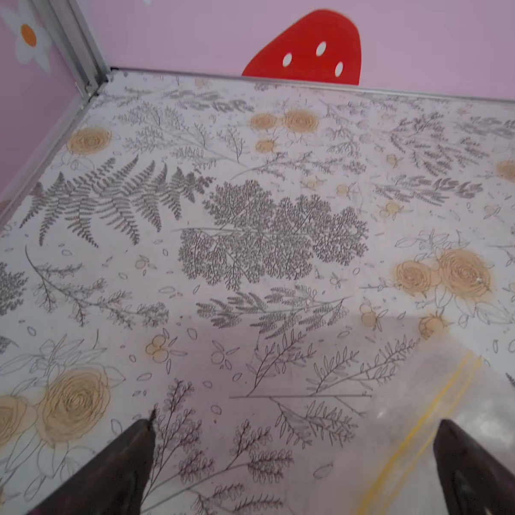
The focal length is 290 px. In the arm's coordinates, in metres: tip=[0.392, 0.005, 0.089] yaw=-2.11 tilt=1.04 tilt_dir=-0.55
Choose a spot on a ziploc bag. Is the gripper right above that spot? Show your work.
Ziploc bag: pixel (383, 478)
Going straight down, the gripper lands at: (295, 445)
Offset right in the picture ≈ 0.048 m
Offset up in the picture ≈ -0.014 m
Picture right, in the arm's axes = (cos(yaw), sin(yaw)) = (cos(-2.11), sin(-2.11)) = (-0.513, -0.858)
Picture up, in the arm's axes = (-sin(yaw), cos(yaw)) = (0.858, -0.513)
Move = offset right × picture right + offset up × picture up = 0.048 × (-0.513, -0.858) + (-0.014) × (0.858, -0.513) = (-0.037, -0.034) m
New position = tip + move = (0.392, 0.005) + (-0.037, -0.034) = (0.355, -0.029) m
Distance to move = √((-0.037)² + (-0.034)²) = 0.050 m
Lined up (within 0.02 m)? 0.050 ≥ 0.02, so no
